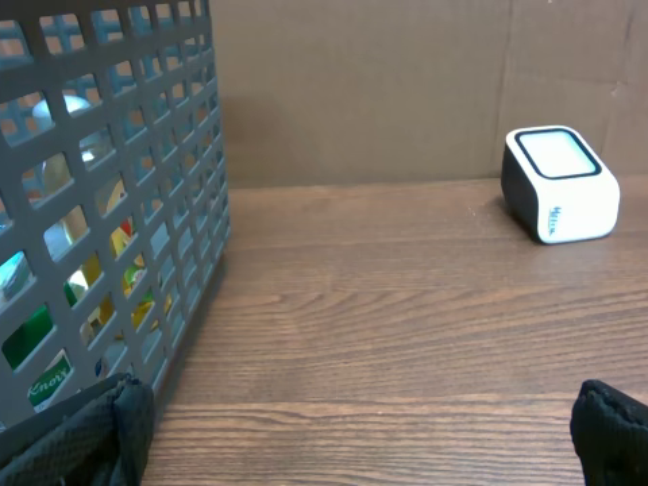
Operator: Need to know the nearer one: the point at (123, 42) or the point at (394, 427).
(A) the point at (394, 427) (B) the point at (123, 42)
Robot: (B) the point at (123, 42)
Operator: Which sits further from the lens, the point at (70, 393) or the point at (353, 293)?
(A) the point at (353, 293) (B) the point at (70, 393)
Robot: (A) the point at (353, 293)
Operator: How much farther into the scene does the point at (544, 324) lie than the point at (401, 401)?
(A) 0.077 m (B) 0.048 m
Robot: (B) 0.048 m
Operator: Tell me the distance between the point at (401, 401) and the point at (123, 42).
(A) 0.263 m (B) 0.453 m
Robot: (A) 0.263 m
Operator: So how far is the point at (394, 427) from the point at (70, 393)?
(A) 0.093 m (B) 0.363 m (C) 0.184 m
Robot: (C) 0.184 m
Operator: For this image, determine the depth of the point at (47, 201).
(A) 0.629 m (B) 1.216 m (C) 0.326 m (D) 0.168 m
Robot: (D) 0.168 m
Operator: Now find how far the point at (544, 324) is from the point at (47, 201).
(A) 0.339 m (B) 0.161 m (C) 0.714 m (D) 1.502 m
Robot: (A) 0.339 m
